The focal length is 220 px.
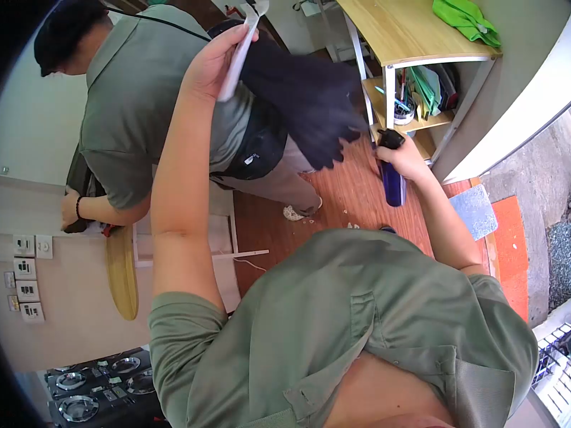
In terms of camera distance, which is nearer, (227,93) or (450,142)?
(227,93)

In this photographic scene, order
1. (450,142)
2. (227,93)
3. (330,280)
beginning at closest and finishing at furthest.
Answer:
1. (227,93)
2. (330,280)
3. (450,142)

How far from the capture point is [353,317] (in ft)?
0.647

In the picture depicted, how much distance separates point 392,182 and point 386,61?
237mm

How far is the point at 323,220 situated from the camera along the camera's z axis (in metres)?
1.298

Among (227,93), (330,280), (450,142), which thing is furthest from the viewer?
(450,142)

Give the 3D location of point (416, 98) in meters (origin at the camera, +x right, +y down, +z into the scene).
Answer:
(0.388, -0.365, 0.517)

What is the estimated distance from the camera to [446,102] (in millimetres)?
481

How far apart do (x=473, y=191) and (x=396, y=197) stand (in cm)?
71.2

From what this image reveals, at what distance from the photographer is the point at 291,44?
1.340 metres

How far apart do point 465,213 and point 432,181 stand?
0.740 m

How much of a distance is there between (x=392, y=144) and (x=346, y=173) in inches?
39.38

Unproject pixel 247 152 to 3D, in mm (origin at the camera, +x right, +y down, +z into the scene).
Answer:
(-103, -162, 558)

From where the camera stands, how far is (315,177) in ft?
4.383

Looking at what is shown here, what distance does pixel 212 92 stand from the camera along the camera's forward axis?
0.240 m

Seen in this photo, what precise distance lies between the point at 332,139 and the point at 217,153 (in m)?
0.283

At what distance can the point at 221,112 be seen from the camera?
0.479 m

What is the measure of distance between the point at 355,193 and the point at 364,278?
3.495ft

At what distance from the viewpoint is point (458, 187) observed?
95.9cm

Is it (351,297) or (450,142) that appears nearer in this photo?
(351,297)

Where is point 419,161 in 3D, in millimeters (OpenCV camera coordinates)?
(208, -86, 294)

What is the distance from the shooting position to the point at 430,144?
2.759ft
